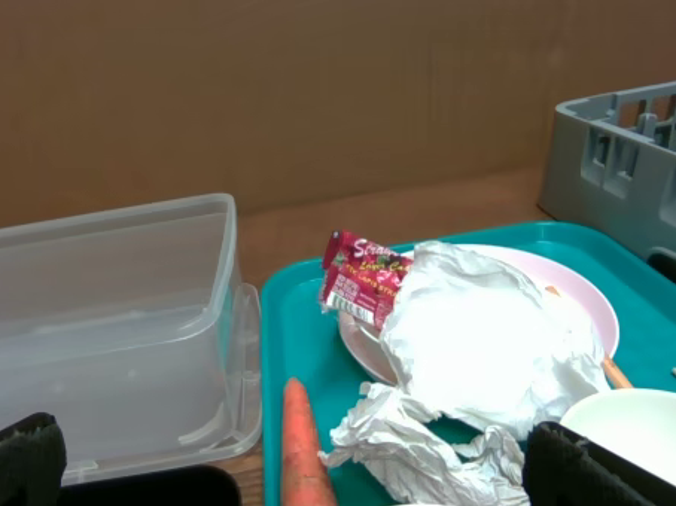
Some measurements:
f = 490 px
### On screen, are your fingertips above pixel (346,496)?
Yes.

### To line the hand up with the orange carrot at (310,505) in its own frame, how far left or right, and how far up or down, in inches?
Right 0.3 inches, then down 5.1 inches.

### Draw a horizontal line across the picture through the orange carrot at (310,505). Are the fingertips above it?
Yes.

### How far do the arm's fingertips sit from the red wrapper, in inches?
9.6 inches.

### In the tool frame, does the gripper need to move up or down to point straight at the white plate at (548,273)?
Down.

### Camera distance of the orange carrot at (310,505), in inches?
9.0 inches.

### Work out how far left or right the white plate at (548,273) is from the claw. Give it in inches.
Right 7.8 inches.

